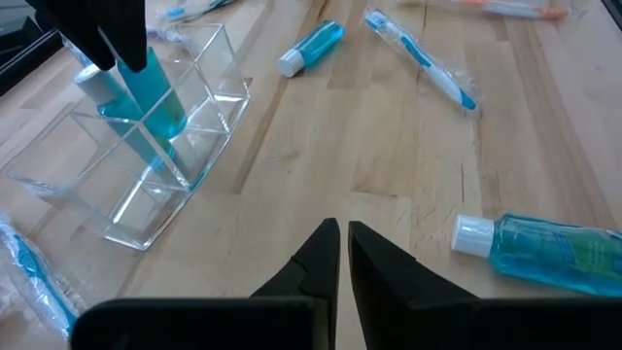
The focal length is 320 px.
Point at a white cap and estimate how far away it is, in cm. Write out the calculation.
Position in the image: (473, 229)
Opposite edges: (470, 253), (476, 217)
Size in the image = √((476 − 470)² + (253 − 217)²) = 36 px
Physical size ≈ 2.1 cm
Depth = focal length × physical size ÷ size in the image = 320 × 2.1 ÷ 36 = 18.7 cm
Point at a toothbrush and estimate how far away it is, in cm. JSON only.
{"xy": [394, 34], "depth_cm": 34.0}
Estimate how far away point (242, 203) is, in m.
0.25
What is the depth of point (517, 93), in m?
0.27
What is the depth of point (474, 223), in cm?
18.5
